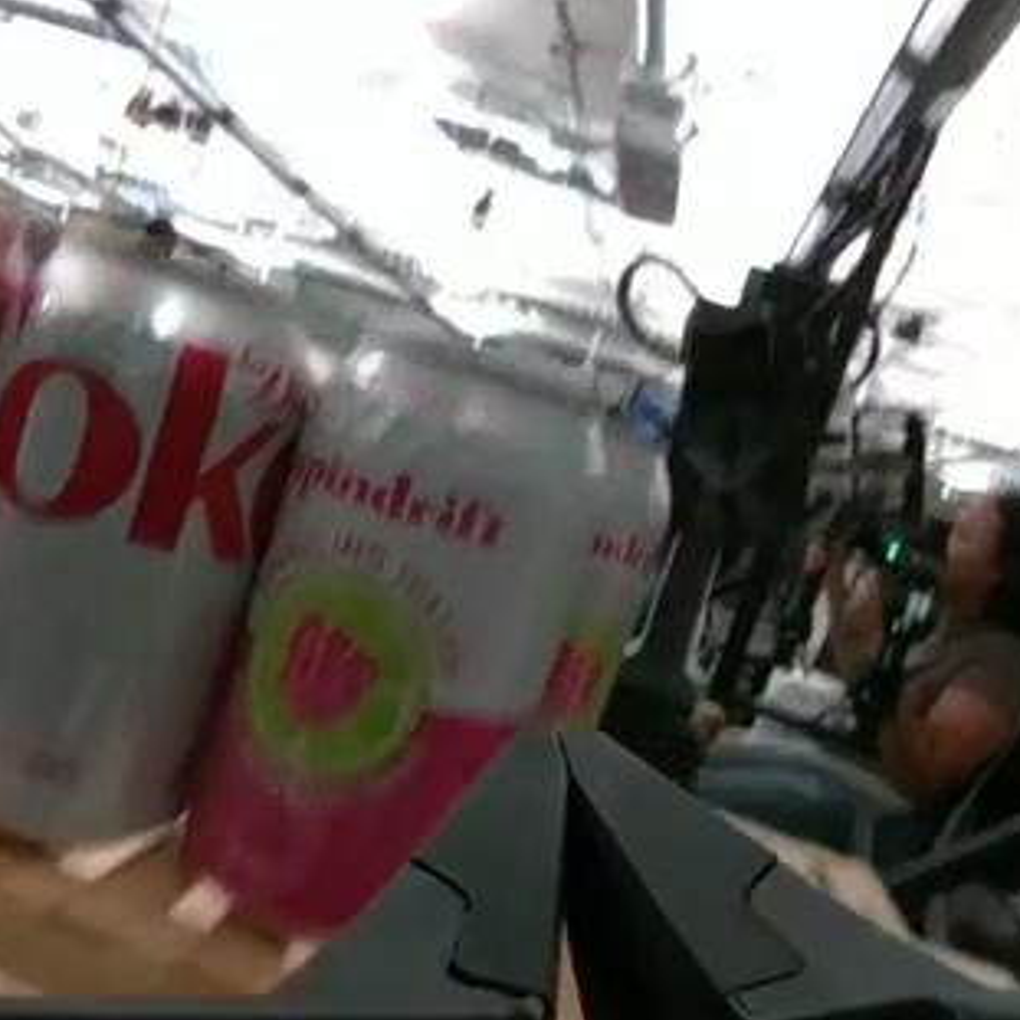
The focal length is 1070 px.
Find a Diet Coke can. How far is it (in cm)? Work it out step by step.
Location: (159, 372)
Endpoints: (10, 830), (196, 259)
Span in the image = sqrt((196 - 10)^2 + (830 - 259)^2) = 601 px
Actual span: about 11.8 cm
Depth = focal length * actual span / span in the image = 1070 * 11.8 / 601 = 21.0 cm
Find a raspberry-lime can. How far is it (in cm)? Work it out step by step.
Location: (408, 618)
Endpoints: (308, 932), (489, 356)
Span in the image = sqrt((489 - 308)^2 + (932 - 356)^2) = 604 px
Actual span: about 11.9 cm
Depth = focal length * actual span / span in the image = 1070 * 11.9 / 604 = 21.1 cm
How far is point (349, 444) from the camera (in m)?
0.204
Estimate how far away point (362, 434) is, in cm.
20.3
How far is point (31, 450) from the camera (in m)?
0.202
